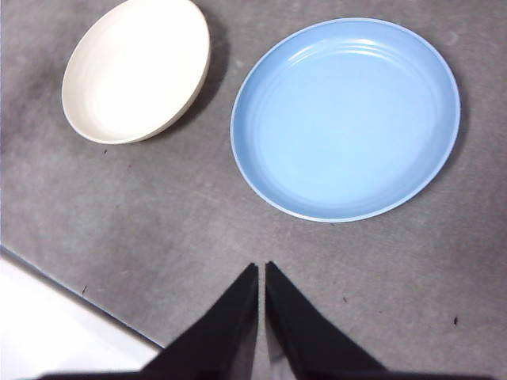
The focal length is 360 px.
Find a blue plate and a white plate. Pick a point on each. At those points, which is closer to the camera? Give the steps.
Blue plate: pixel (346, 119), depth ≈ 33.8 cm
White plate: pixel (136, 69), depth ≈ 44.4 cm
Depths: 33.8 < 44.4
Closer: blue plate
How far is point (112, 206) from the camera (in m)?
0.398
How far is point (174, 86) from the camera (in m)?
0.413
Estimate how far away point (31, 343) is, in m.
0.368
